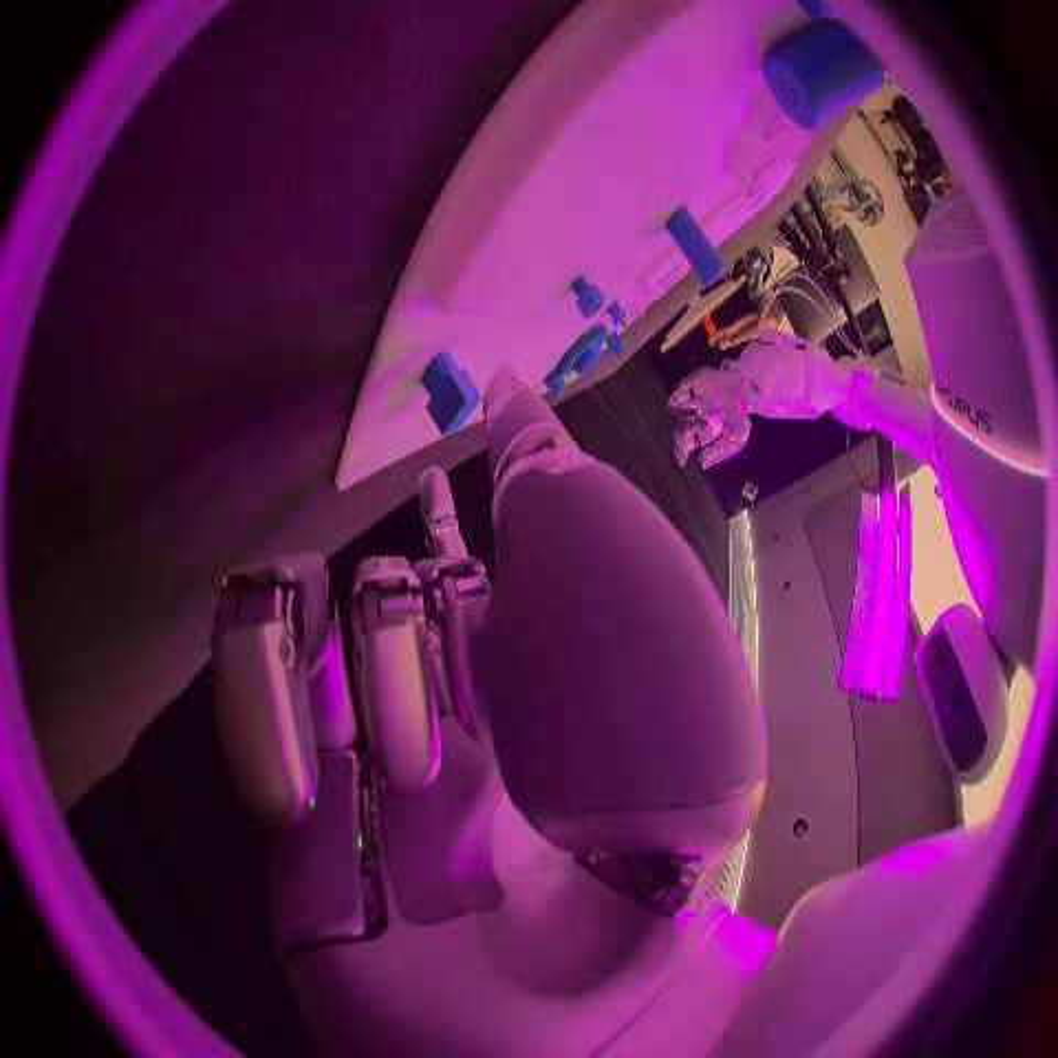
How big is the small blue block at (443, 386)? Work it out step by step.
Physical size ≈ 2.8 cm
Edge pixels: (429, 365), (467, 422)
Size in pixels = sqrt((467 - 429)^2 + (422 - 365)^2) = 69 px
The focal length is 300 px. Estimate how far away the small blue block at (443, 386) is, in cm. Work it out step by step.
Depth = focal length * physical size / size in pixels = 300 * 2.8 / 69 = 12.2 cm
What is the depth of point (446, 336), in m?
0.113
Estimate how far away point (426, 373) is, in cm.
12.2
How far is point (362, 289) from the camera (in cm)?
6.9
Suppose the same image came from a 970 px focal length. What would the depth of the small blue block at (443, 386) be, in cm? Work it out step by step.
Depth = focal length * physical size / size in pixels = 970 * 2.8 / 69 = 39.4 cm
